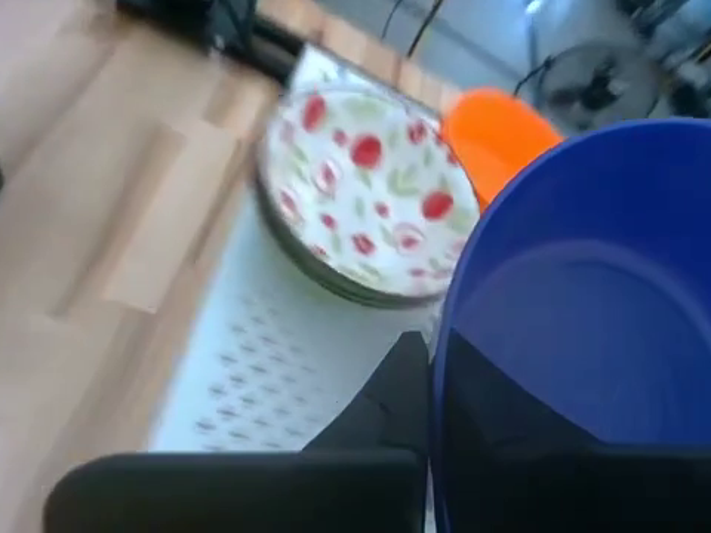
What is the distance between the camera and pixel (222, 403)? Answer in a sentence. -> From the look of it, pixel (222, 403) is 222 millimetres from the camera.
Is pixel (302, 385) out past 100 millimetres from the camera? -> yes
Check whether the distance from the camera to pixel (350, 292) exceeds 200 millimetres. -> yes
Which would the camera see as farther away: pixel (662, 477) or pixel (42, 388)? Answer in a sentence. -> From the camera's viewpoint, the farther of pixel (662, 477) and pixel (42, 388) is pixel (42, 388).
So is pixel (165, 157) further from the camera than 300 millimetres, would you say? -> yes
